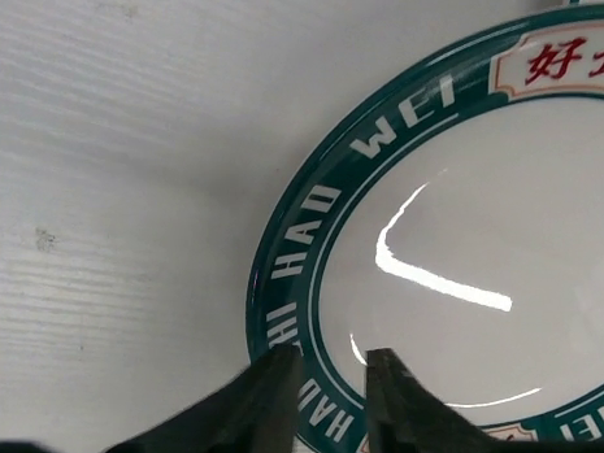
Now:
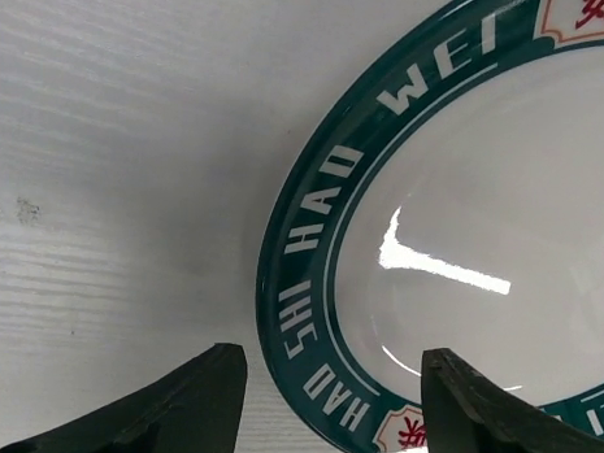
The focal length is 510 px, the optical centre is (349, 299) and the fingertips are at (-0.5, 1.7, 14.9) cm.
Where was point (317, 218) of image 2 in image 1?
[301, 247]
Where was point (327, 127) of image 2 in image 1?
[308, 170]
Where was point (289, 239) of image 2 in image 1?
[274, 266]
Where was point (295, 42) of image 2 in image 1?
[283, 92]
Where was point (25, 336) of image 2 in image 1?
[39, 351]
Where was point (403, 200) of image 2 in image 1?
[387, 226]
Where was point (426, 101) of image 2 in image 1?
[396, 146]
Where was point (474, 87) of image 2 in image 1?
[439, 133]
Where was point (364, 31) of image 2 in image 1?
[345, 83]
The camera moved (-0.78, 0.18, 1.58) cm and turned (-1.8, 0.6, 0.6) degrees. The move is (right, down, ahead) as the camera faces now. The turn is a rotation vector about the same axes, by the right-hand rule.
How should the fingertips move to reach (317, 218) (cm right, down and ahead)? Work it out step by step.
Same point in image 1: (301, 247)
Lens distortion: small
Corrected for the turn = (301, 247) rotated by (1.8, -0.6, -0.6) degrees = (295, 231)
Disparity in x = 295 − 317 = -22 px
Pixels from centre = 295 − 349 = -54 px
Depth = (focal length × move right − pixels from centre × move ahead) / disparity = (510 × (-0.78) − (-54) × 1.58) / (-22) = (-397.8 − (-85.32)) / (-22) = -312.48 / (-22) = 14.2 cm
Right of the camera = (x − centre x) × depth / focal length = (317 − 349) × 14.2 / 510 = -0.9 cm
Down from the camera = (y − centre y) × depth / focal length = (218 − 299) × 14.2 / 510 = -2.3 cm
From the fingertips = (right, down, depth) − fingertips = (-0.9, -2.3, 14.2) − (-0.5, 1.7, 14.9) = (-0.4, -4.0, -0.7) cm
If I closed now, would that point be between the fingertips? no
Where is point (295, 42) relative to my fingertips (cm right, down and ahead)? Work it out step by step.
Same point in image 1: (283, 92)
Lens distortion: small
Corrected for the turn = (283, 92) rotated by (1.8, -0.6, -0.6) degrees = (274, 74)
Disparity in y = 74 − 42 = 32 px
Pixels from centre = 74 − 299 = -225 px
Depth = (focal length × move down − pixels from centre × move ahead) / disparity = (510 × 0.18 − (-225) × 1.58) / 32 = (91.8 − (-355.5)) / 32 = 447.3 / 32 = 14.0 cm
Right of the camera = (x − centre x) × depth / focal length = (295 − 349) × 14.0 / 510 = -1.5 cm
Down from the camera = (y − centre y) × depth / focal length = (42 − 299) × 14.0 / 510 = -7.1 cm
From the fingertips = (right, down, depth) − fingertips = (-1.5, -7.1, 14.0) − (-0.5, 1.7, 14.9) = (-1.0, -8.8, -0.9) cm
If I closed now, would that point be between the fingertips? no
